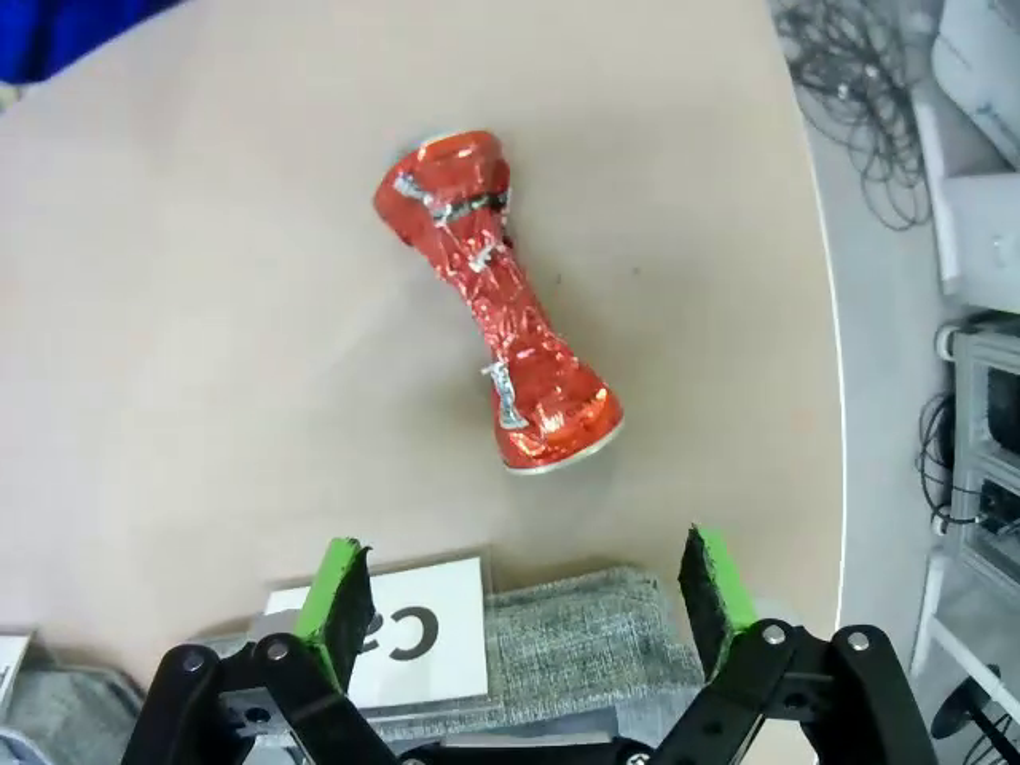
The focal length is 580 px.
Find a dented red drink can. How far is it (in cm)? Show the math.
Position in the image: (498, 305)
Edges: (422, 144), (569, 462)
Size in the image = √((569 - 422)² + (462 - 144)²) = 350 px
True size ≈ 12.2 cm
Depth = focal length × true size / size in the image = 580 × 12.2 / 350 = 20.2 cm
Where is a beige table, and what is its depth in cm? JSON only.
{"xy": [193, 353], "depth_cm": 24.2}
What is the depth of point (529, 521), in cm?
26.7
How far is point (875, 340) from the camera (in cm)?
114.8
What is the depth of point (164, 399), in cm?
24.7
